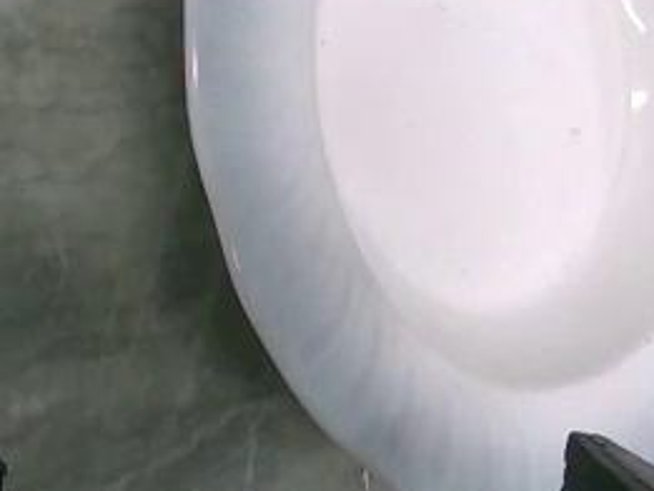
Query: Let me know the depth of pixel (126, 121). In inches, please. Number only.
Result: 7.9
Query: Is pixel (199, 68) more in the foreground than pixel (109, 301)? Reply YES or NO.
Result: YES
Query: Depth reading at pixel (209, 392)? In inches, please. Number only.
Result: 8.4
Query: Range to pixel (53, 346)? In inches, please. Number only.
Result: 7.6
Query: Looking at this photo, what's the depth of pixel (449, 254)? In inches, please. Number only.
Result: 9.6
